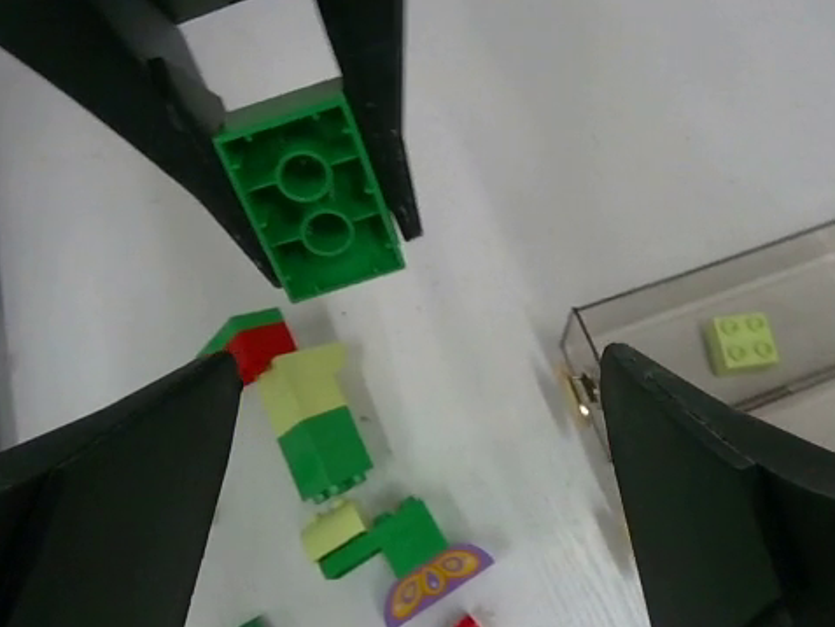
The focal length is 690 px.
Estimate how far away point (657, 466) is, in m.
0.111
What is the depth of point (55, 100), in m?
0.532
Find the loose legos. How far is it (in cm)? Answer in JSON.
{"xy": [308, 429], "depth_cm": 37.4}
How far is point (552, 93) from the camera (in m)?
0.513
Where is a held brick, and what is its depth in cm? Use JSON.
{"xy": [308, 193], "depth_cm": 16.9}
